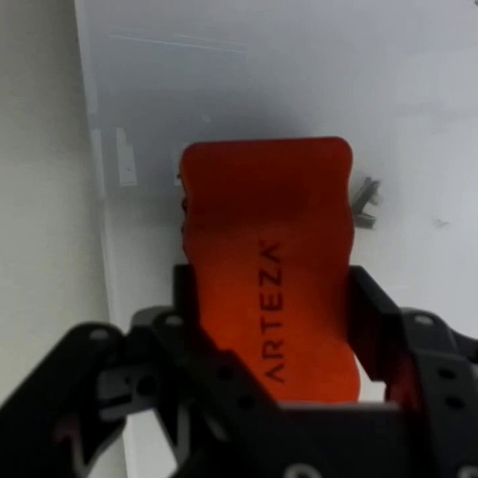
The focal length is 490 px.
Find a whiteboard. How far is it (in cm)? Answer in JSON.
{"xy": [433, 74], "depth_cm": 19.0}
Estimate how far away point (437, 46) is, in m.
0.188
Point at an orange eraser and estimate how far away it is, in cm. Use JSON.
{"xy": [269, 199], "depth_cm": 15.4}
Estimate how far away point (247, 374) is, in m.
0.097
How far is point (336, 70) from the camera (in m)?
0.186
